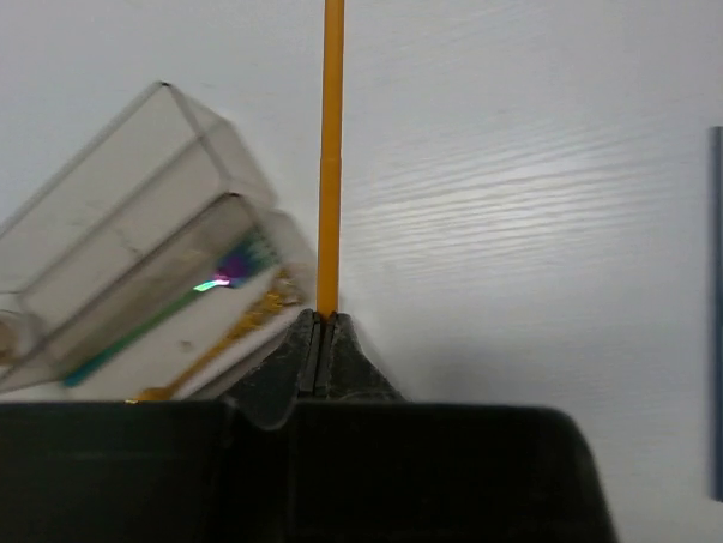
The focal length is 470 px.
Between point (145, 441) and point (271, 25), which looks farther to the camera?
point (271, 25)

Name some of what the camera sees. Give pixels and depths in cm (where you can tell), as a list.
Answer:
- orange chopstick (330,146)
- tray (101,266): 33.8 cm

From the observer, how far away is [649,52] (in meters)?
0.252

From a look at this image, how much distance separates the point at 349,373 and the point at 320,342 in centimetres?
2.2

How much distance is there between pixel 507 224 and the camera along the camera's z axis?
26.9 centimetres

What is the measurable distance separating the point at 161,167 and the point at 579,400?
0.304 metres

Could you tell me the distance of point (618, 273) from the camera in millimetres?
254

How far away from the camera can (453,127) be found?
0.910 feet

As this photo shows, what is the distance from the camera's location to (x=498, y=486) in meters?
0.031

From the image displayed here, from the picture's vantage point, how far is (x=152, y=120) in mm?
281

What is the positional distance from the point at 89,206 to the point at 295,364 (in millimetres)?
288

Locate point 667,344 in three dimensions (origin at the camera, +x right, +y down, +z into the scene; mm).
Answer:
(158, 38, 247)

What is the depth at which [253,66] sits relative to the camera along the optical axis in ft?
1.021

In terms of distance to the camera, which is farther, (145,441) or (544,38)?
(544,38)

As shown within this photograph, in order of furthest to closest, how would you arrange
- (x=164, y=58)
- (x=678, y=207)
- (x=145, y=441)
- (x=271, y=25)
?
(x=164, y=58), (x=271, y=25), (x=678, y=207), (x=145, y=441)

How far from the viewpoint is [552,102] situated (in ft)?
0.865

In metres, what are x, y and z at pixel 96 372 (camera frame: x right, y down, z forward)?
(-0.196, 0.075, 0.339)
